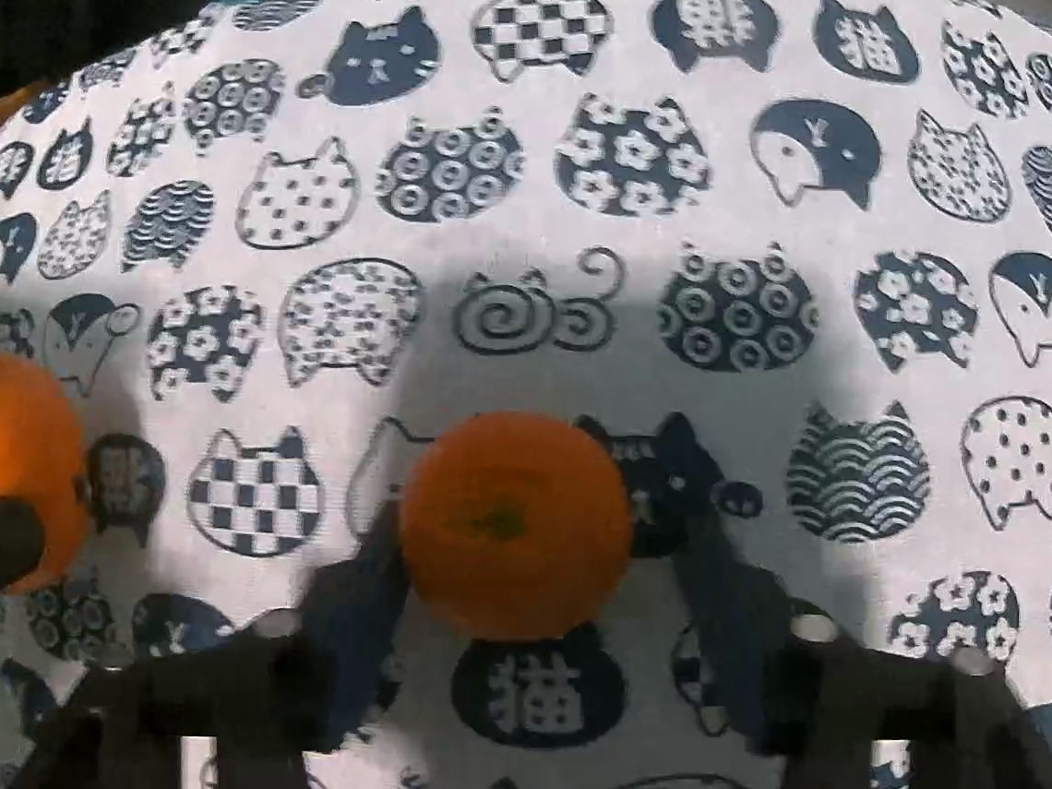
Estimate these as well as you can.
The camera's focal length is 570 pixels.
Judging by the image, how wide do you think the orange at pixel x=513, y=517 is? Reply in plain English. It's about 1.6 in across.
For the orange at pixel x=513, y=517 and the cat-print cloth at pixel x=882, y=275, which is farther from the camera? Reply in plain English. The cat-print cloth is more distant.
